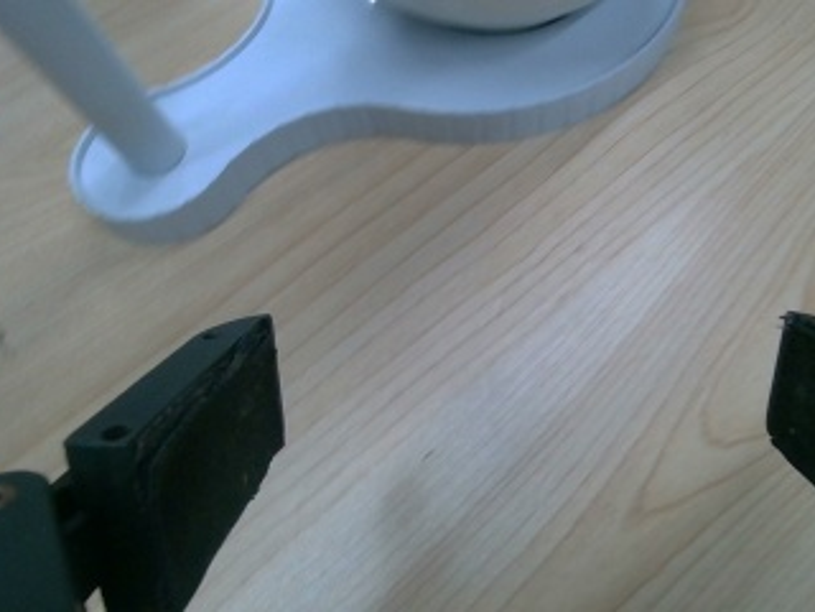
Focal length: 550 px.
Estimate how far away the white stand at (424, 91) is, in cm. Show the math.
Physical span ≈ 20.6 cm
Edge pixels: (82, 140), (657, 58)
Span in pixels = sqrt((657 - 82)^2 + (140 - 58)^2) = 581 px
Distance from the camera = focal length * physical span / span in pixels = 550 * 20.6 / 581 = 19.5 cm
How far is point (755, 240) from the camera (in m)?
0.174
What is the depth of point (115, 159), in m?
0.188
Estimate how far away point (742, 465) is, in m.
0.146
